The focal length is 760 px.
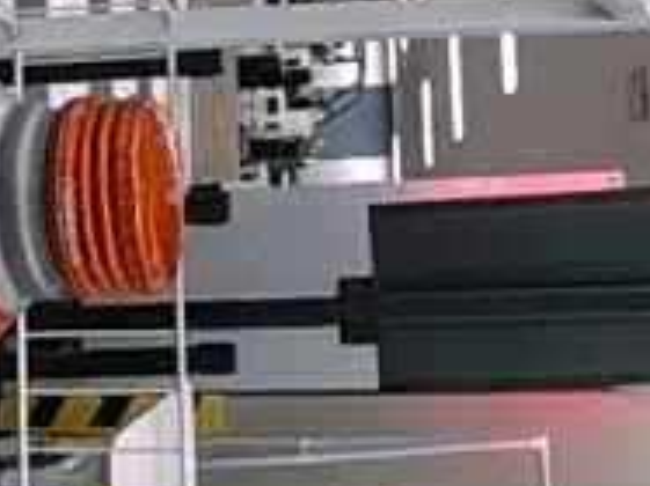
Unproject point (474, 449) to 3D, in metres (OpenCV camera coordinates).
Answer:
(0.336, 0.476, 1.800)

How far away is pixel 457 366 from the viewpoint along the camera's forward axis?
132.0 cm

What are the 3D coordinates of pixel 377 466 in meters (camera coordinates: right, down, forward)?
(0.123, 0.563, 1.932)

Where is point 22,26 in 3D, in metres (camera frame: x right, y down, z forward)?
(-0.143, -0.103, 0.339)

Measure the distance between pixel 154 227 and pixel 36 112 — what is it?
30mm

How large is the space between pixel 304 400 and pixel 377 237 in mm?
772

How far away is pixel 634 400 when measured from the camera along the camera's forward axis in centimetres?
195.7

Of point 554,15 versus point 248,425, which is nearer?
point 554,15

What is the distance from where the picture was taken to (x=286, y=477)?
1944 millimetres

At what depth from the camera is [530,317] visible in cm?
127.5

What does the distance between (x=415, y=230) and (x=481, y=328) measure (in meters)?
0.195

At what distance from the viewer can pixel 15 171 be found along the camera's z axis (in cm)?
12.1

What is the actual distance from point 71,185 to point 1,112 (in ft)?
0.067

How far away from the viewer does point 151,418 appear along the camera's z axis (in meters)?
1.163

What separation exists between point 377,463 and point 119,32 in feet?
5.703

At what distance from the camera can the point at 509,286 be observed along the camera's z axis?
130.5 centimetres

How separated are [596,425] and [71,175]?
2.012 meters

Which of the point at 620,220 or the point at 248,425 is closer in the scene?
the point at 620,220

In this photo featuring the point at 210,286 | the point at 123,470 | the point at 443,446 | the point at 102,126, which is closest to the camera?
the point at 102,126

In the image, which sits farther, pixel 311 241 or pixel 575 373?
pixel 311 241

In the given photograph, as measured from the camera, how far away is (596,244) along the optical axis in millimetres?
1310

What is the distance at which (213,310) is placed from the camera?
1.221 meters

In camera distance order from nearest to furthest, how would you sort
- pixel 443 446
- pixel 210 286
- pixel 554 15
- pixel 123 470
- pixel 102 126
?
pixel 102 126, pixel 554 15, pixel 123 470, pixel 443 446, pixel 210 286
